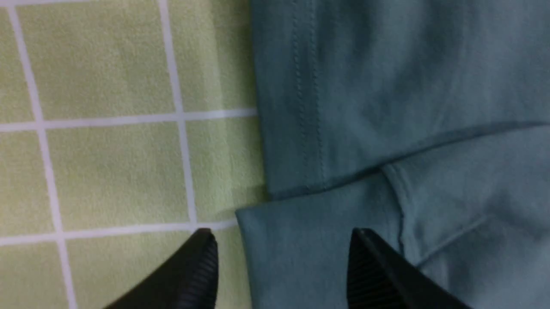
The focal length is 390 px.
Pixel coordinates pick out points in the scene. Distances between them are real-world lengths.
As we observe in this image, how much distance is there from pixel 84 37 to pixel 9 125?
0.040 m

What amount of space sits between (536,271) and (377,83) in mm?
97

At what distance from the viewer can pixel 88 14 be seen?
12.8 cm

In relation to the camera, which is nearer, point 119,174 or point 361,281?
point 361,281

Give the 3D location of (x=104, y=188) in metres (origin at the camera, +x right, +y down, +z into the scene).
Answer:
(-0.061, 0.010, 0.138)

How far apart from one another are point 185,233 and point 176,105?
47 mm

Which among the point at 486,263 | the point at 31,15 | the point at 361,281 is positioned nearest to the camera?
the point at 361,281

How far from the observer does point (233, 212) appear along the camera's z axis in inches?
5.63

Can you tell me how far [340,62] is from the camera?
0.450 ft

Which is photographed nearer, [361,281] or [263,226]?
[361,281]

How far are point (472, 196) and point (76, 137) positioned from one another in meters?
0.146

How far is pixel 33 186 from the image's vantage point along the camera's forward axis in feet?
0.447

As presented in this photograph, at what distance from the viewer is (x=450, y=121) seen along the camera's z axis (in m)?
0.144

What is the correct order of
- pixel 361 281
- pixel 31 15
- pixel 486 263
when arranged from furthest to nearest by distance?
pixel 486 263 → pixel 31 15 → pixel 361 281

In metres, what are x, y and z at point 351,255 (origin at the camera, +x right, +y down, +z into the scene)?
(0.022, 0.029, 0.116)

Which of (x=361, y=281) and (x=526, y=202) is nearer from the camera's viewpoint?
(x=361, y=281)

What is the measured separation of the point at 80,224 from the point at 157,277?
0.070 meters

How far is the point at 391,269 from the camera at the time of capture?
0.090 meters

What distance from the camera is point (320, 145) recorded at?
141mm

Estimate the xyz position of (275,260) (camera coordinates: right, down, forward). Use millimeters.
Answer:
(0, 37, 143)

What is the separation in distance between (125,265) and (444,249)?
12.1 centimetres

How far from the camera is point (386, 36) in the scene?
137mm

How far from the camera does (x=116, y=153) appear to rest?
0.136 m
